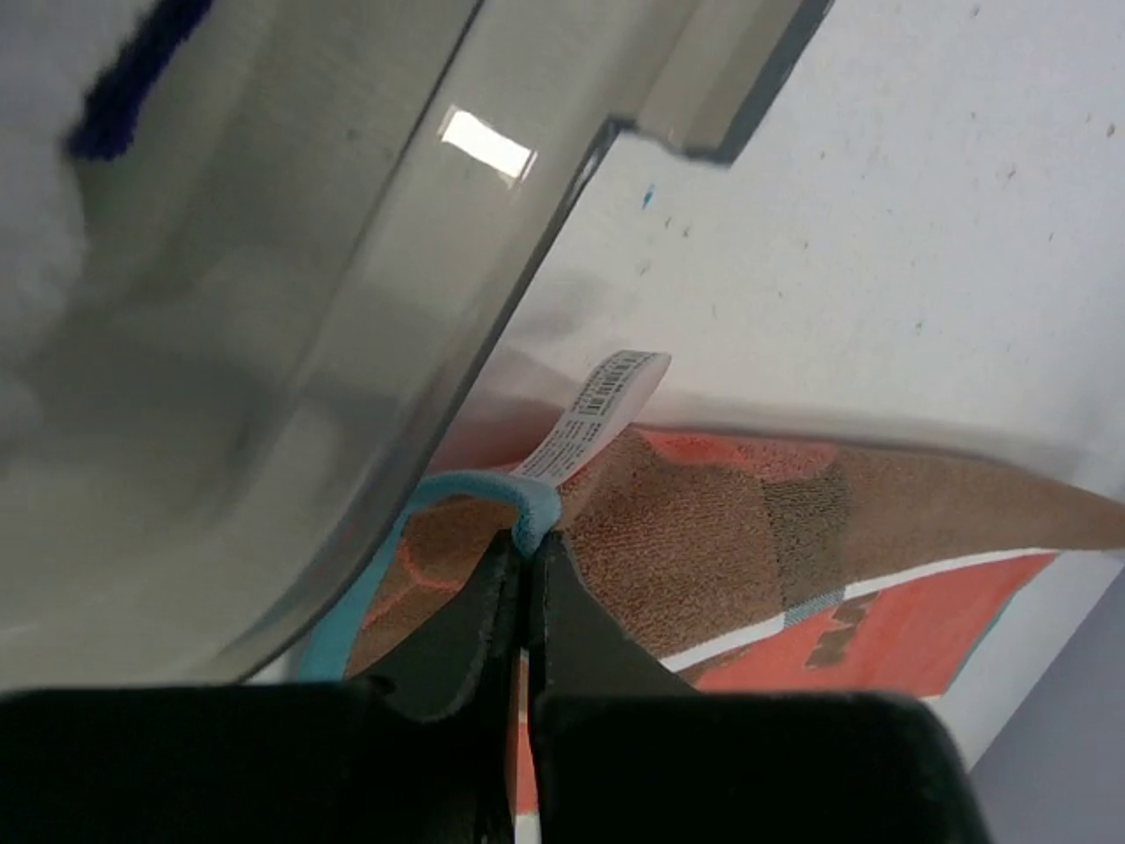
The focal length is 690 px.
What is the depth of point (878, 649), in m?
0.396
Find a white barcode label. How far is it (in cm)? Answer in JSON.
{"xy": [623, 382], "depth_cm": 17.7}
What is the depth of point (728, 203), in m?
0.200
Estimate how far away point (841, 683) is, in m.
0.392
